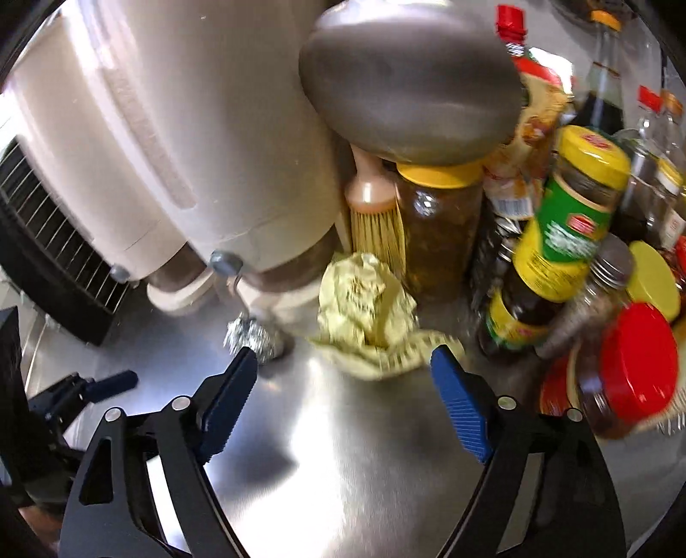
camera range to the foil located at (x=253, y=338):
21 centimetres.
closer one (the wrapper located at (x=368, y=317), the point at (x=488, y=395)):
The point at (x=488, y=395).
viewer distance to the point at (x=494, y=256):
17 centimetres.
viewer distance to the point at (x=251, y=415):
21 centimetres.
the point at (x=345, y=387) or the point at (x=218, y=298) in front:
The point at (x=345, y=387).
